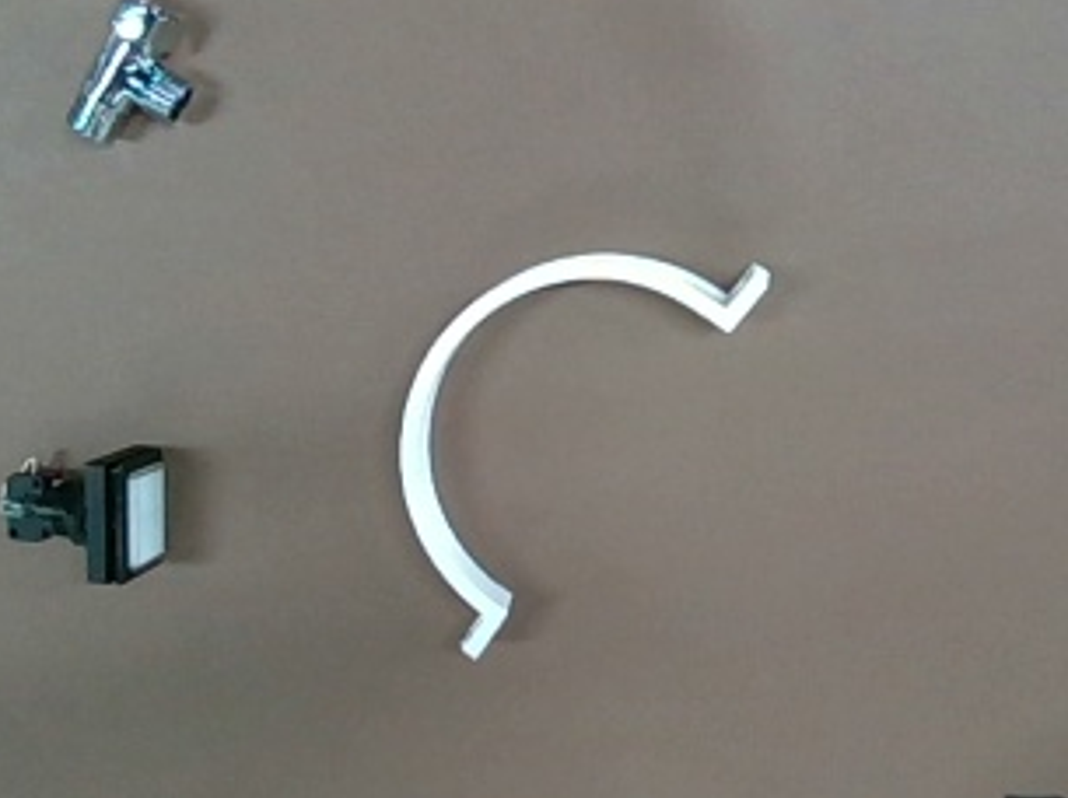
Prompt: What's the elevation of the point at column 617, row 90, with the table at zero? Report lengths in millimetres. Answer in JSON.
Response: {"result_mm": 0}

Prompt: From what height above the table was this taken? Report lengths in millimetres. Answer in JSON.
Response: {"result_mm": 556}

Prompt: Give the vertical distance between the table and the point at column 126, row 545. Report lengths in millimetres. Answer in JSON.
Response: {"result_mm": 27}

